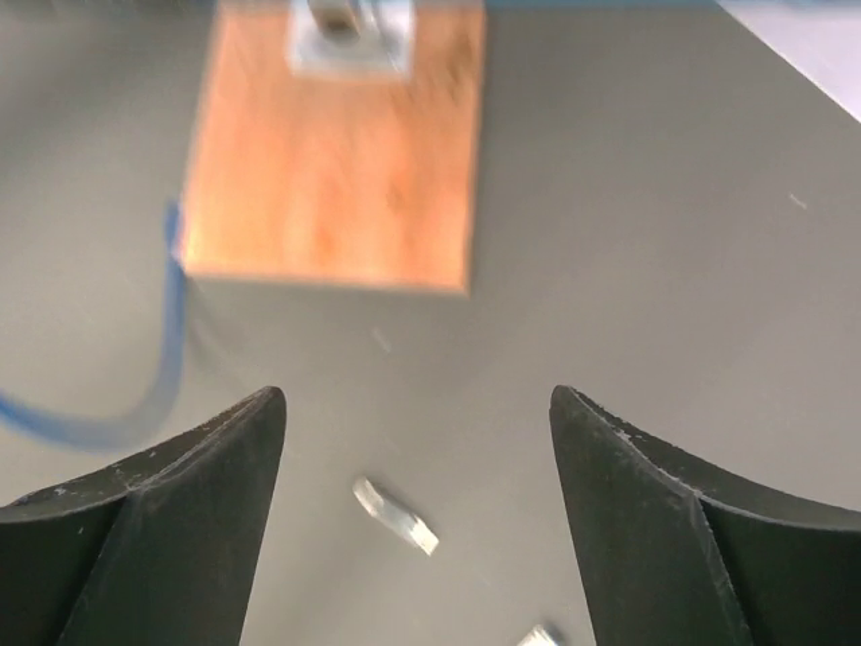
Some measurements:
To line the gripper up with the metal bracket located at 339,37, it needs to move 70 mm left.
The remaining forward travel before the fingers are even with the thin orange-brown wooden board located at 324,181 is 275 mm.
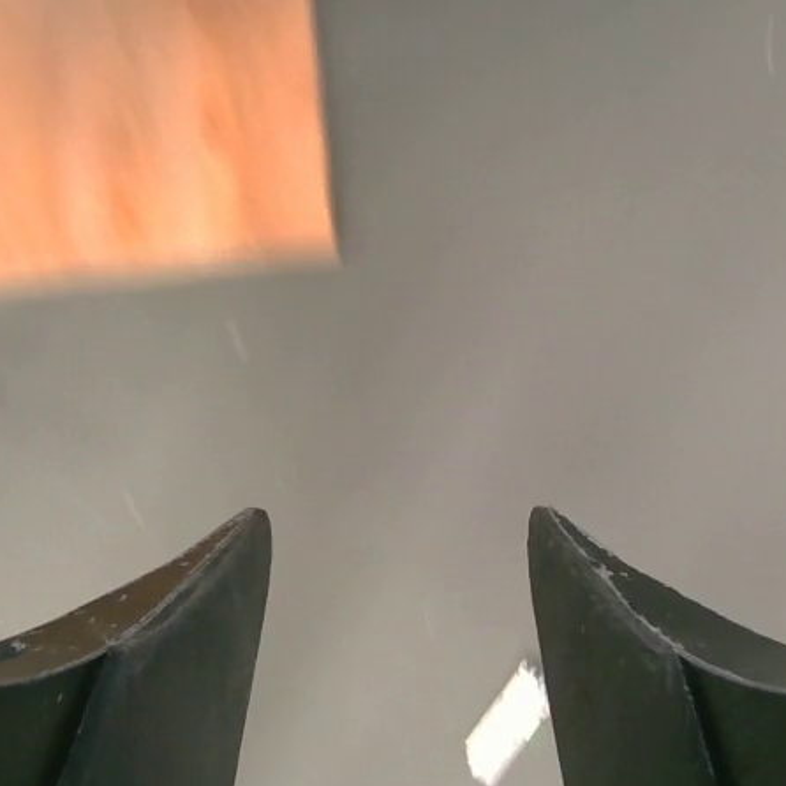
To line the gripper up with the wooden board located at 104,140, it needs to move 164 mm left.
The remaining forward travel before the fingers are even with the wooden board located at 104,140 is 279 mm.
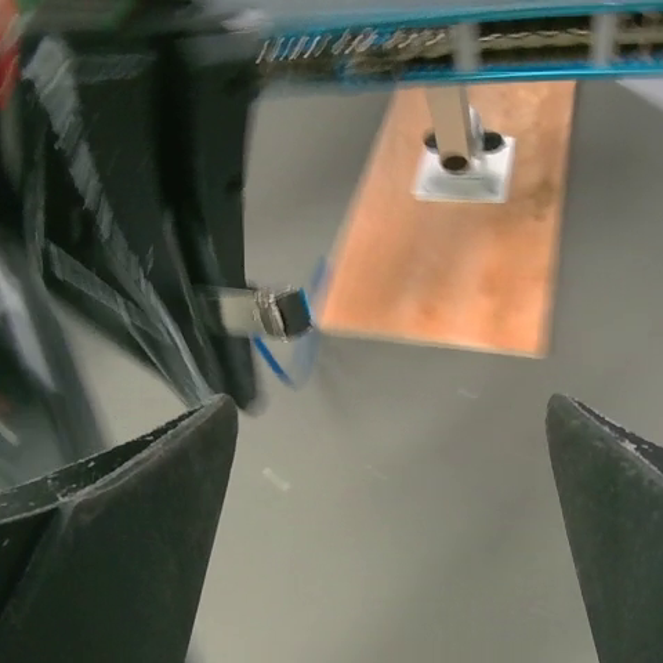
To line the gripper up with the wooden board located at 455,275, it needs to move 55 mm right.
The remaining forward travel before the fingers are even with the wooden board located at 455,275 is 312 mm.
